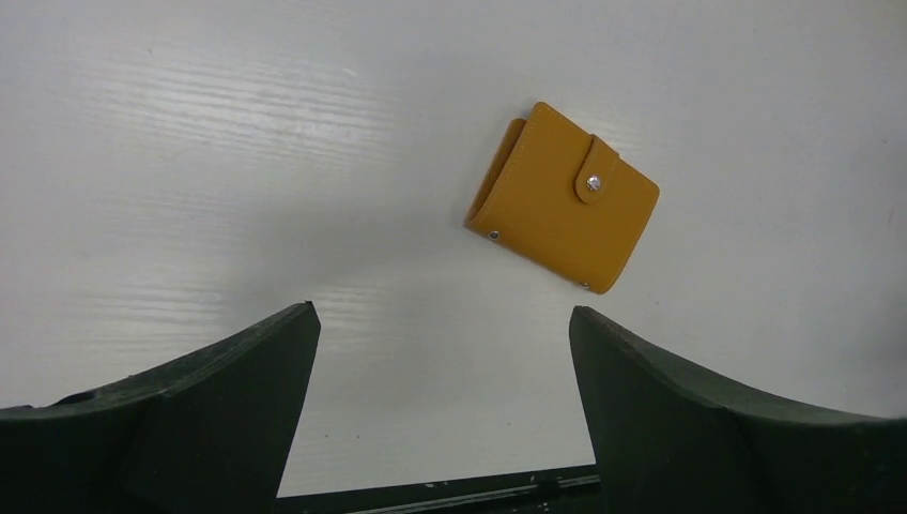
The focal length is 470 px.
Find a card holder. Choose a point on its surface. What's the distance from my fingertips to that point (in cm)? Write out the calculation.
Where the fingertips would meet: pixel (444, 314), depth ~ 14.9 cm
Card holder: pixel (562, 208), depth ~ 26.8 cm
Forward = object depth - fingertip depth = 26.8 - 14.9 = 11.9 cm
Right of the fingertips ~ 6.4 cm
Down from the fingertips ~ -4.8 cm
Distance = sqrt(forward**2 + right**2 + down**2) = sqrt(11.9**2 + 6.4**2 + (-4.8)**2) = 14.3 cm
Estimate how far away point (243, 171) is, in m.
0.23
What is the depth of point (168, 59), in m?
0.21
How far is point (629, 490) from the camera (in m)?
0.10
